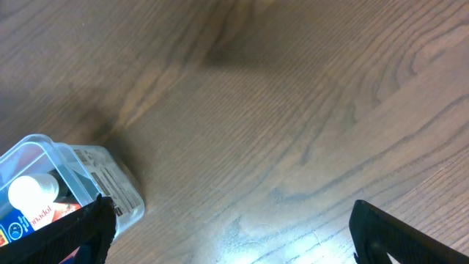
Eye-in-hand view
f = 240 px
Query: How far is the container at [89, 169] beyond where the jaws currently end, along the gripper axis, in centimeters? Return JSON.
Result: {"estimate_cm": 13.2}
Query: The bottle cap sits on which side of the fingers, left or right? Return JSON.
Result: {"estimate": "left"}
Query: In the approach direction, what's the distance between the fingertips and the bottle cap, in centimeters? Return JSON.
Result: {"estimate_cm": 8.6}
Query: Which way should I jog the tool to line it up with the container, left or right? Return JSON.
Result: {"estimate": "left"}
